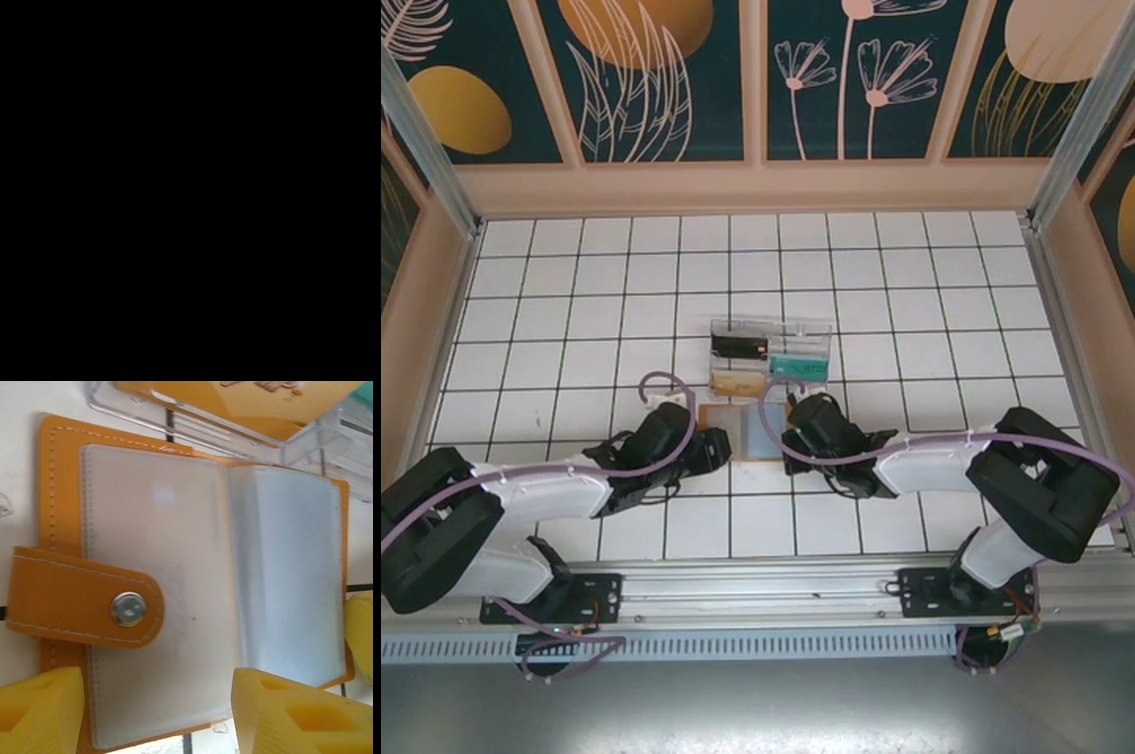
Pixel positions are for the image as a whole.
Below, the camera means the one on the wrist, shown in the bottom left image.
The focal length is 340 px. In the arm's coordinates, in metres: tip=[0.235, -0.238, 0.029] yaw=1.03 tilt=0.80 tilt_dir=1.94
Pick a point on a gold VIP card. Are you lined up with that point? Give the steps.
Gold VIP card: at (256, 390)
Spot straight below the gripper: (136, 675)
Gap right in the image: about 0.040 m
Gap up in the image: about 0.101 m
Image right, in the arm's axes = (cos(yaw), sin(yaw)) = (cos(1.03), sin(1.03)) = (0.515, 0.857)
Image up, in the arm's axes = (-sin(yaw), cos(yaw)) = (-0.857, 0.515)
Move = gap right * image right + gap up * image up = 0.040 * (0.515, 0.857) + 0.101 * (-0.857, 0.515) = (-0.066, 0.086) m
Target = tip + move = (0.235, -0.238) + (-0.066, 0.086) = (0.169, -0.152) m
Distance to move = sqrt((-0.066)^2 + 0.086^2) = 0.108 m
Lined up (within 0.02 m)? 0.108 >= 0.02, so no
